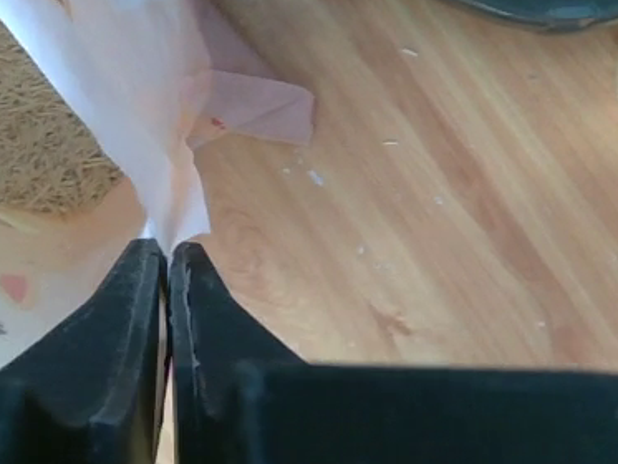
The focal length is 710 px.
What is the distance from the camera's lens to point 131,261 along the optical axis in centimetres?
12.5

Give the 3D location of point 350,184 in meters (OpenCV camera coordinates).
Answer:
(0.017, -0.022, 0.331)

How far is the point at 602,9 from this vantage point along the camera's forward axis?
25.4 cm

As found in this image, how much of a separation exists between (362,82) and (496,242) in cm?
9.1

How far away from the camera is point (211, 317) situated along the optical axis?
0.328 ft

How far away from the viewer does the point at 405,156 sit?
328 mm

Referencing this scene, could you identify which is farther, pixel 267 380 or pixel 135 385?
pixel 135 385

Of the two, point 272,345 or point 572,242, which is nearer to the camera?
point 272,345

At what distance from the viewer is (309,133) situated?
327 mm

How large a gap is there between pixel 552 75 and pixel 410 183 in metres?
0.073

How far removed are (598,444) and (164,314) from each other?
8.1 cm

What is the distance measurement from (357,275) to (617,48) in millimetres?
144

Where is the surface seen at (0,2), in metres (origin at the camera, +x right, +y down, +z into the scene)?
(-0.054, -0.040, 0.115)

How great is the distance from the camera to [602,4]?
253 mm

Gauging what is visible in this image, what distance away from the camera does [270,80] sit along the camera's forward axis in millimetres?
306

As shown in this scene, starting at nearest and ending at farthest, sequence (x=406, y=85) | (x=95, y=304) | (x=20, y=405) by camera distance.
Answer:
1. (x=20, y=405)
2. (x=95, y=304)
3. (x=406, y=85)

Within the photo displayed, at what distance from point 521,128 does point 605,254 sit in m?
0.064

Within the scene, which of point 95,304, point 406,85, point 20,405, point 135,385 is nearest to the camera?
point 20,405

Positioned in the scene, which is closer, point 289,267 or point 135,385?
point 135,385

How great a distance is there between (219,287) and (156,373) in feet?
0.062

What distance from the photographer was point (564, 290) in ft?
1.104

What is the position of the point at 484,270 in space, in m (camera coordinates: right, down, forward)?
(0.074, 0.016, 0.336)

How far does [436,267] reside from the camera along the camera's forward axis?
0.336 m
